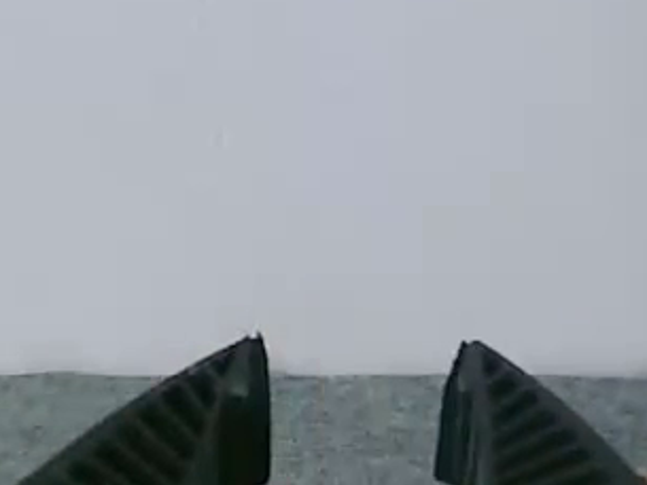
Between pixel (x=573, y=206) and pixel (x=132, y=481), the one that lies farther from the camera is pixel (x=573, y=206).
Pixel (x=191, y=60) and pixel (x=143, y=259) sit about 11.5 cm from each other.
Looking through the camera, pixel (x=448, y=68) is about 38.0 cm away.
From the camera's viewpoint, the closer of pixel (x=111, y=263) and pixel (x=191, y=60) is pixel (x=191, y=60).
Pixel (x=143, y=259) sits 47.0 cm from the camera.
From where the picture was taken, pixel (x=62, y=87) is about 41.9 cm away.
